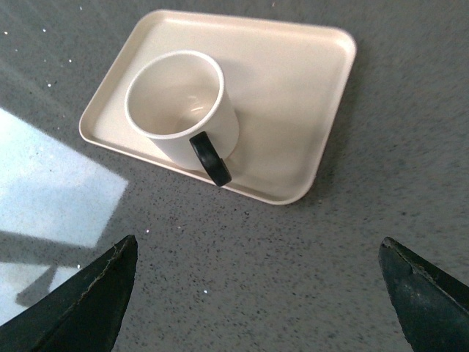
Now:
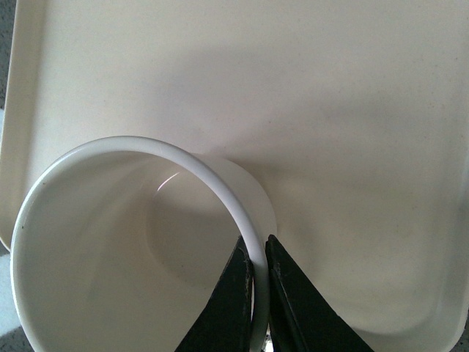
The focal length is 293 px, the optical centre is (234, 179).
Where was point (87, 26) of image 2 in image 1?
[163, 42]
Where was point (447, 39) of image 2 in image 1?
[328, 69]
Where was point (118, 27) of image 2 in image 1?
[179, 45]
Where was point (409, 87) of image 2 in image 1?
[309, 85]
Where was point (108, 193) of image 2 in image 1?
[158, 90]
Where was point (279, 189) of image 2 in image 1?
[239, 122]
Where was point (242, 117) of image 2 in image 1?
[229, 89]
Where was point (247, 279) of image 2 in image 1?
on the gripper
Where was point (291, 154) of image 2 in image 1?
[249, 107]
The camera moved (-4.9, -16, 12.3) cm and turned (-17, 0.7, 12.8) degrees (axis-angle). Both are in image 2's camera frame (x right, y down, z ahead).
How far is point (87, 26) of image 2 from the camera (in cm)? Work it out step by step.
Match in image 1: (163, 42)
Lens distortion: small
Without the rotation = (163, 42) rotated by (17, -0.7, -12.8) degrees = (98, -59)
Disparity in y = -59 - 26 = -85 px
Pixels from centre = -59 - 179 = -238 px
Depth = (focal length * move down - pixels from centre * move ahead) / disparity = (293 * (-16) - (-238) * 12.3) / (-85) = (-4688 - (-2927.4)) / (-85) = -1760.6 / (-85) = 20.7 cm
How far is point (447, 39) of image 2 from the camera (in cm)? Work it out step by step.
Match in image 1: (328, 69)
Lens distortion: small
Without the rotation = (328, 69) rotated by (17, -0.7, -12.8) degrees = (299, -68)
Disparity in x = 299 - 447 = -148 px
Pixels from centre = 299 - 234 = 65 px
Depth = (focal length * move right - pixels from centre * move ahead) / disparity = (293 * (-4.9) - 65 * 12.3) / (-148) = (-1435.7 - 799.5) / (-148) = -2235.2 / (-148) = 15.1 cm
